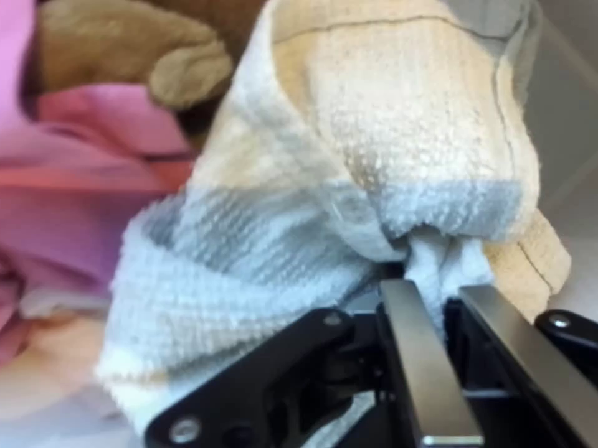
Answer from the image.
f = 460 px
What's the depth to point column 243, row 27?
16.5 cm.

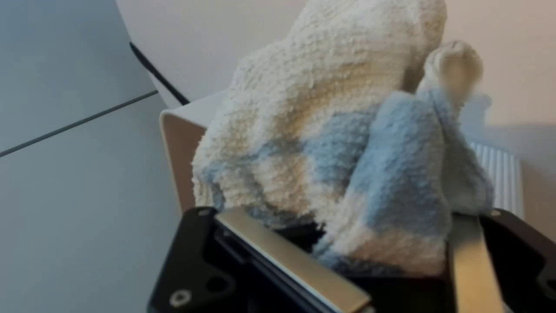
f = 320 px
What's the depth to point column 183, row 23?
53.2 cm.

